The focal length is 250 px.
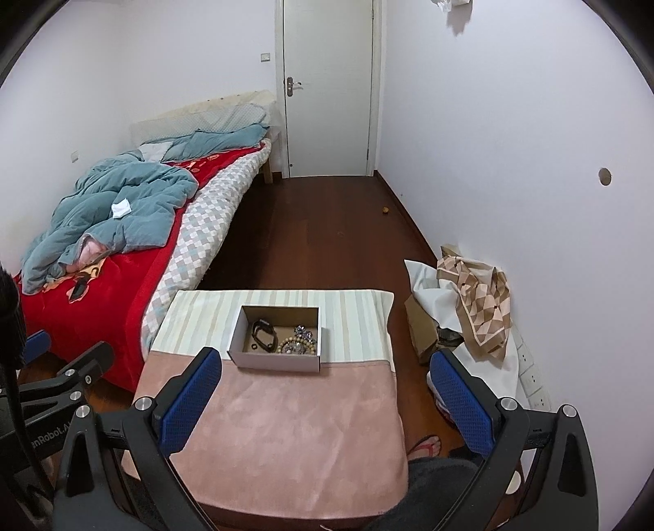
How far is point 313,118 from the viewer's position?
2.02 meters

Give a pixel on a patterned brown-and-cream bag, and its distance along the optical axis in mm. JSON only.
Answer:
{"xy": [478, 302], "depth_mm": 793}

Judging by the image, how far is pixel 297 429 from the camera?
406 millimetres

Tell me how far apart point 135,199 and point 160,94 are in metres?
1.79

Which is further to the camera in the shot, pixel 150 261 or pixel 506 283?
pixel 506 283

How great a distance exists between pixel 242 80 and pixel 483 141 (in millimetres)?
2061

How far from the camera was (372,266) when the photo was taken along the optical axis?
1.43m

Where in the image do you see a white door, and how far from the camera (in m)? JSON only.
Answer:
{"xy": [329, 88], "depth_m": 1.818}

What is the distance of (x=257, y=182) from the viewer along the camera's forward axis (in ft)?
7.80

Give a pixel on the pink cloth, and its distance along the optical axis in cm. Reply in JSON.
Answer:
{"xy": [294, 433], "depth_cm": 39.9}

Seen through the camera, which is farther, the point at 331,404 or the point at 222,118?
the point at 222,118

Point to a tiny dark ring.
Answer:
(254,347)

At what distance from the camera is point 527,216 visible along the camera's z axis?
0.61 metres

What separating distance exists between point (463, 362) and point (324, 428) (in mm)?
595

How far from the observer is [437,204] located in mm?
1272

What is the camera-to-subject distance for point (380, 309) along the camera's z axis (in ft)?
2.08

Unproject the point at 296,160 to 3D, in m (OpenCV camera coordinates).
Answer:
(-0.286, -1.167, 2.319)

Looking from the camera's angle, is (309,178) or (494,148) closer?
(494,148)

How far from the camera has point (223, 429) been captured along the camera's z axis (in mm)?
393

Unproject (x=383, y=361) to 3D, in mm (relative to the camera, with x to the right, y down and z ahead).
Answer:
(126, 181, 515)

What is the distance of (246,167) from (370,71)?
153.1 centimetres
